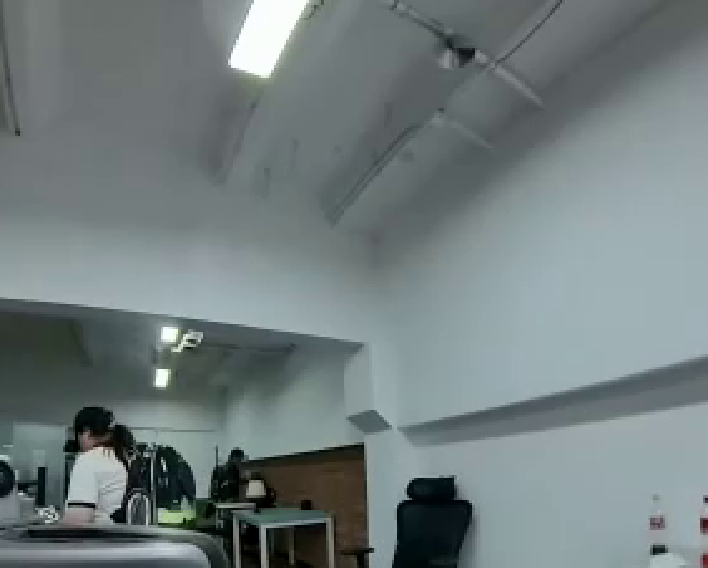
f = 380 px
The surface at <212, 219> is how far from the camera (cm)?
about 251.5 cm
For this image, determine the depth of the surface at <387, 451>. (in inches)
about 97.6 in
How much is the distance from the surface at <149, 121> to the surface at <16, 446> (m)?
about 4.513 m
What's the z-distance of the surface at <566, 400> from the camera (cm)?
about 164.5 cm
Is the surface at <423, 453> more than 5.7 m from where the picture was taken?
no
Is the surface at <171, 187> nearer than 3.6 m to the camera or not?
yes
